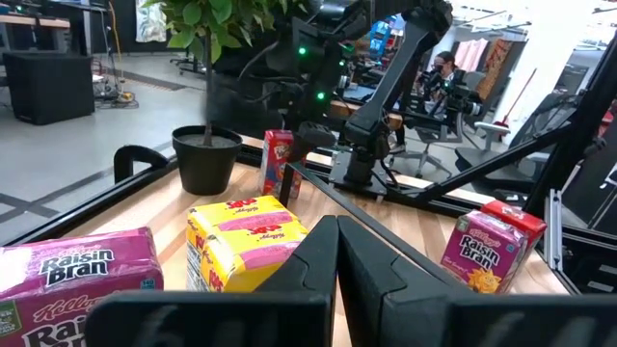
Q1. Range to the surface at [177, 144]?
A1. Around 52.4 cm.

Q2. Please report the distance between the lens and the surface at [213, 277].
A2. Around 17.9 cm.

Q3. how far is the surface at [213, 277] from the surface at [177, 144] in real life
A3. Around 39.9 cm.

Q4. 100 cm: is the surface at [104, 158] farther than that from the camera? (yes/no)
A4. Yes.

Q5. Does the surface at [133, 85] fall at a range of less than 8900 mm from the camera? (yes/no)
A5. Yes.

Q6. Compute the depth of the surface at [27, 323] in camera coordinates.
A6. Around 14.5 cm.

